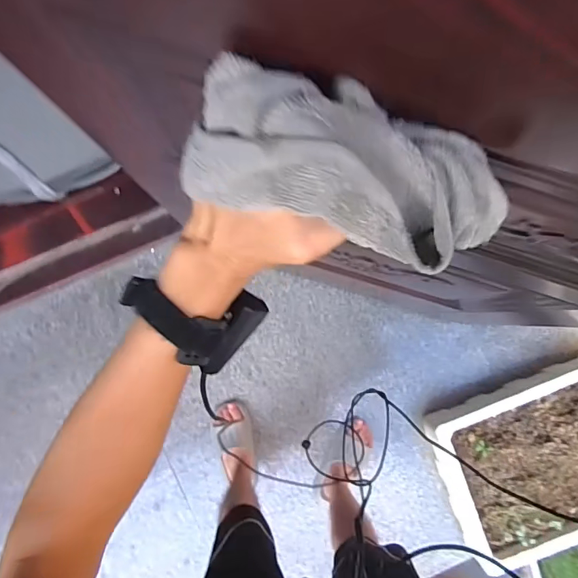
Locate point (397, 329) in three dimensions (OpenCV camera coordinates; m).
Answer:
(0.320, 0.123, 1.330)

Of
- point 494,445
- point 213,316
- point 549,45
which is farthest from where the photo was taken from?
point 494,445

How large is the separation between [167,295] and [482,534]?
1.24 m

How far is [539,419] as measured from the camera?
47.07 inches

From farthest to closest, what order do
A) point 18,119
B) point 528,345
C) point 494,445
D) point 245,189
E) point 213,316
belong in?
point 528,345
point 494,445
point 18,119
point 213,316
point 245,189

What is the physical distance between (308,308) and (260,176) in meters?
1.11

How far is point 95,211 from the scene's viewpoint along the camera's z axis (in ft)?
4.28

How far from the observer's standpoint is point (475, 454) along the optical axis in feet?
3.90

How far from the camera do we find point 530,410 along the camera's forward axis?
1191 mm

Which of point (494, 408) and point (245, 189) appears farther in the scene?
point (494, 408)

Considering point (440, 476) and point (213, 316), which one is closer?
point (213, 316)

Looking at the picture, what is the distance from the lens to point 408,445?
4.268 ft

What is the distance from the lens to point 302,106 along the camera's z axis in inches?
8.77

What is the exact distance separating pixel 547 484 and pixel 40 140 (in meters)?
1.54

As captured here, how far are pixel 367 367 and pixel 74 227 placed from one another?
2.931ft

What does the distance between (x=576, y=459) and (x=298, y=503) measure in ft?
2.57

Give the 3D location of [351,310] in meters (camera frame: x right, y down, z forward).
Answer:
(0.186, 0.066, 1.334)

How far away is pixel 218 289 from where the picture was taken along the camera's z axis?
0.31 metres

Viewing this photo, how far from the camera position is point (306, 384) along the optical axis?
1.31m

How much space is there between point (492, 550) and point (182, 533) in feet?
2.81

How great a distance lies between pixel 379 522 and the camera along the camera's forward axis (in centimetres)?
127.4

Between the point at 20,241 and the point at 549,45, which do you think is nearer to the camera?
the point at 549,45

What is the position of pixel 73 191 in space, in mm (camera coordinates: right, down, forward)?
(-556, -246, 1274)
